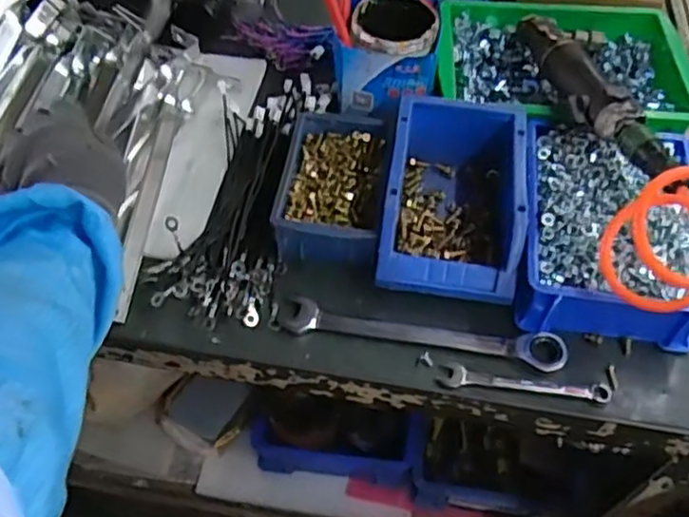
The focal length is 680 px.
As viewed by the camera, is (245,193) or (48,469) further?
(245,193)

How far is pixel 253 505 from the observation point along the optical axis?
2.931 feet

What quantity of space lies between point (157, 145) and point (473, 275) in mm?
323

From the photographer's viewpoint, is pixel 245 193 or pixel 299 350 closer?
pixel 299 350

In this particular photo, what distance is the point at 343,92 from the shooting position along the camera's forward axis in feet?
2.205

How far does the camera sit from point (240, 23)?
80.3 cm

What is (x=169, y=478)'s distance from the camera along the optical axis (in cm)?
89.5

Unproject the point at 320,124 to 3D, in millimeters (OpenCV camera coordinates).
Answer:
(-23, -129, 649)

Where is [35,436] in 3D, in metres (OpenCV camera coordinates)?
(-0.135, 0.078, 0.297)

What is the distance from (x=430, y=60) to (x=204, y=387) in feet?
1.728

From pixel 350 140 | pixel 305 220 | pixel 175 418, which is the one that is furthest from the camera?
pixel 175 418

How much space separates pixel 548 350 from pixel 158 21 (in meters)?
0.487

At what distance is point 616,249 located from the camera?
0.526 meters

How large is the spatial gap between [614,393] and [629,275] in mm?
93

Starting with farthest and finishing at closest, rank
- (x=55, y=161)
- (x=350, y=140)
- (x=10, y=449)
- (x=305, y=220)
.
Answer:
(x=350, y=140)
(x=305, y=220)
(x=55, y=161)
(x=10, y=449)

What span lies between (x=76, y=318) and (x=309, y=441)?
0.462 m

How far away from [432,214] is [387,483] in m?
0.411

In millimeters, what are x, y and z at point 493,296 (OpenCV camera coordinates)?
(121, 30, 548)

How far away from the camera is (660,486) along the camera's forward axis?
0.570m

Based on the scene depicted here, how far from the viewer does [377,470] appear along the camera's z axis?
0.871 meters

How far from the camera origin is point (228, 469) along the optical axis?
2.967 ft

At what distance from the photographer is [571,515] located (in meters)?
0.808

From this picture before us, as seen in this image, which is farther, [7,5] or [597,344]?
[7,5]
